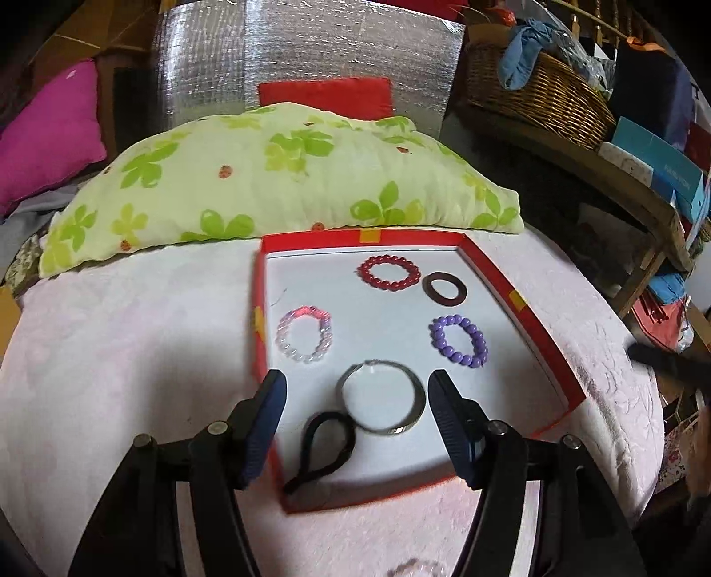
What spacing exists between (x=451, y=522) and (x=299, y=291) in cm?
23.8

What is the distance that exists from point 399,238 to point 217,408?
0.275 metres

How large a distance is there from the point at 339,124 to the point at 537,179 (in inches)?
30.85

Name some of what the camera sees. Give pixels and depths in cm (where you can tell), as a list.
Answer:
- silver ring (380,397)
- red box (523,306): 26.1 cm
- black band (326,440)

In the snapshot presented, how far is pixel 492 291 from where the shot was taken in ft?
1.005

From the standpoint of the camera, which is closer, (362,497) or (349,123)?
(362,497)

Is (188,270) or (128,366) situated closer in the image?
(128,366)

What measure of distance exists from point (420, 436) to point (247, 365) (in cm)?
14.4

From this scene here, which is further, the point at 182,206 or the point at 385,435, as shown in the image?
the point at 182,206

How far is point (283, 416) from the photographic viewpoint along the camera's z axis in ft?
0.567

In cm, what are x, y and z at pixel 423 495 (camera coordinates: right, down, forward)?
(4.6, 12.7, 14.5)

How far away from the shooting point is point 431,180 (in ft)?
1.211

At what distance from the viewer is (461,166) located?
43.6cm

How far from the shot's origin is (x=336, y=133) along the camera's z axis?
1.221 ft

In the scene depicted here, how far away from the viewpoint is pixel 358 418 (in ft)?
0.588

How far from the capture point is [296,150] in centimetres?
32.7

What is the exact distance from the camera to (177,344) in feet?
0.668

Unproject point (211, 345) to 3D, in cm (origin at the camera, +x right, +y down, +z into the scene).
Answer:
(-12.5, 3.6, 21.1)
